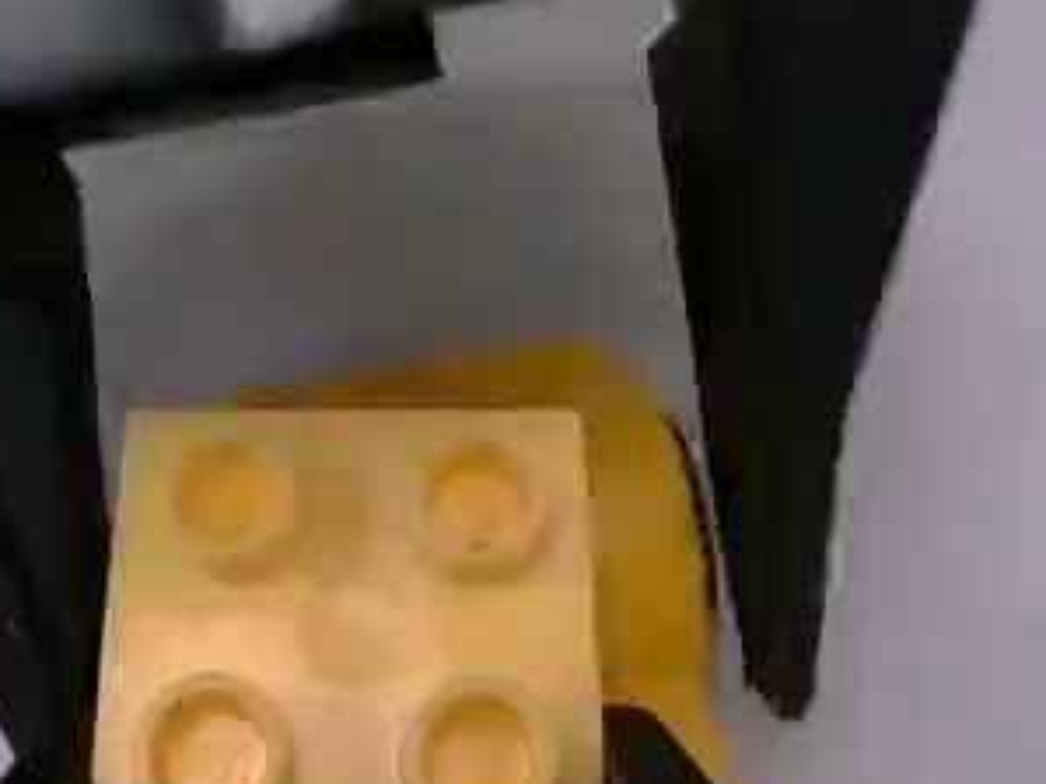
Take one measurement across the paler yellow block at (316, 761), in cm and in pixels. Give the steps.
Actual size: about 3.1 cm
Edges: (96, 761), (599, 761)
Apparent size = 599 - 96 = 503 px
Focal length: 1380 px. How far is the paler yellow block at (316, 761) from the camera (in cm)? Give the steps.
Distance = focal length * actual size / apparent size = 1380 * 3.1 / 503 = 8.5 cm
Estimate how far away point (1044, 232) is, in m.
0.187
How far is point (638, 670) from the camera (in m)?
0.111
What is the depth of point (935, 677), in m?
0.158
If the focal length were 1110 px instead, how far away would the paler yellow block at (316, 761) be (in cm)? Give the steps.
Distance = focal length * actual size / apparent size = 1110 * 3.1 / 503 = 6.8 cm
